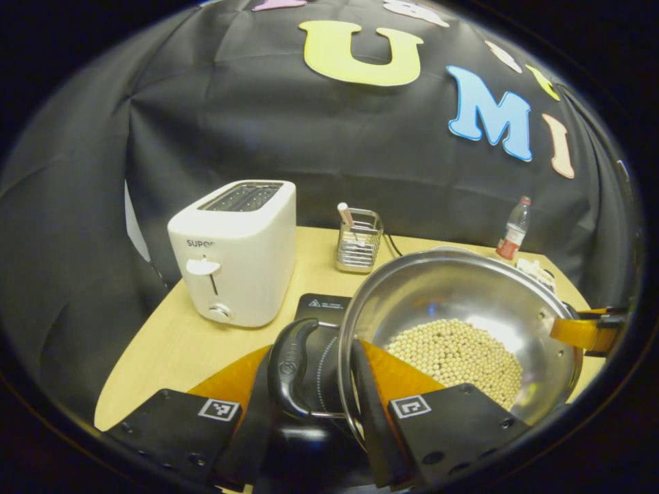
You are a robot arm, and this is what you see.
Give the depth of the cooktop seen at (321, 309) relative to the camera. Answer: It's roughly 10.0 in from the lens.
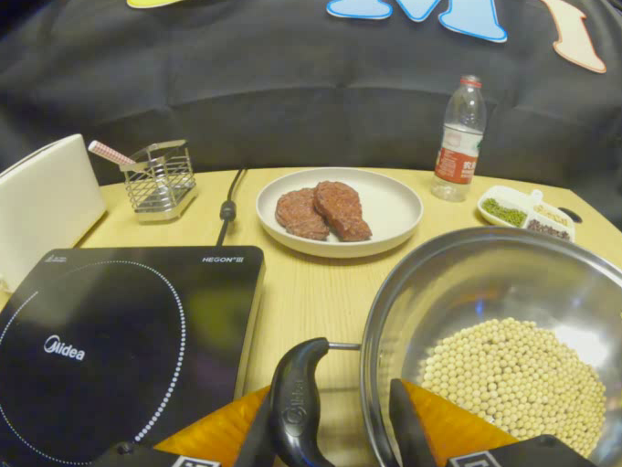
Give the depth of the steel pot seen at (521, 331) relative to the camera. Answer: It's roughly 7.7 in from the lens.
